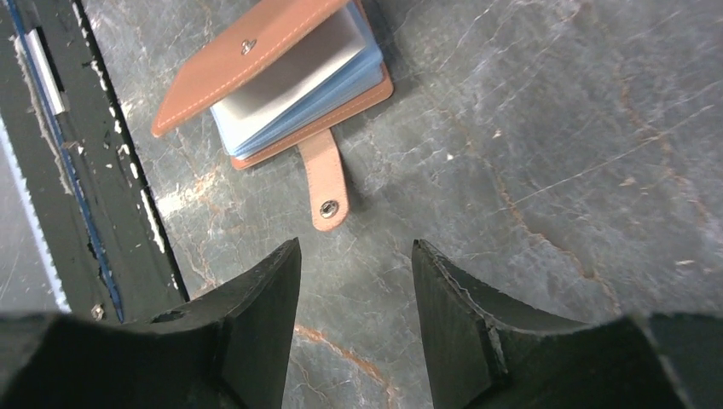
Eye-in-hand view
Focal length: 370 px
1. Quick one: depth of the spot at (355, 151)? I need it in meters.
Approximately 0.199 m.
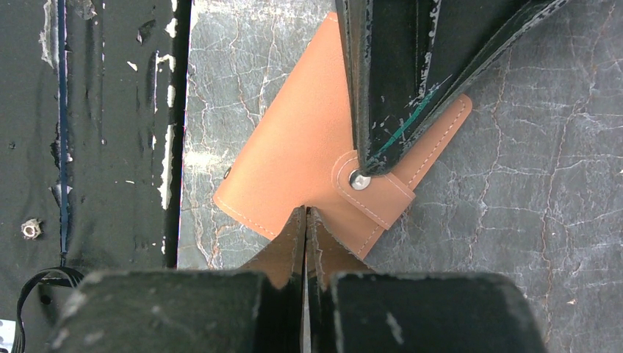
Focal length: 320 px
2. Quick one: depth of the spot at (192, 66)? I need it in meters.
Approximately 0.163 m.
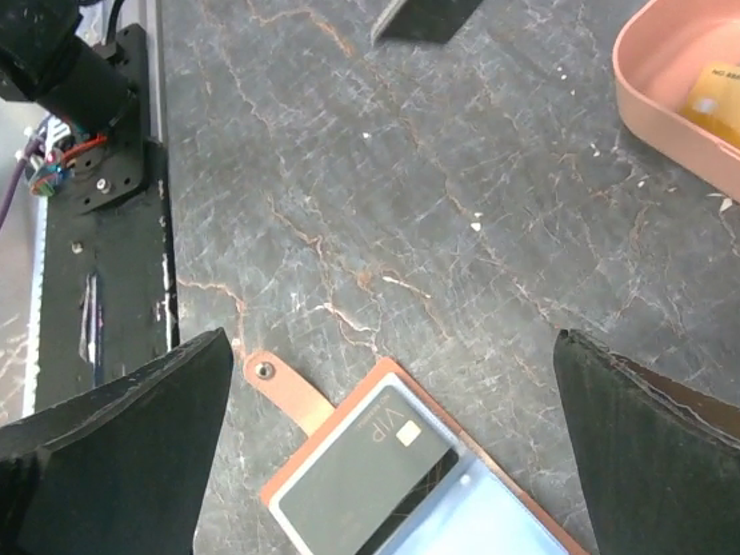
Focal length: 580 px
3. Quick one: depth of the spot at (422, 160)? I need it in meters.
Approximately 0.366 m.
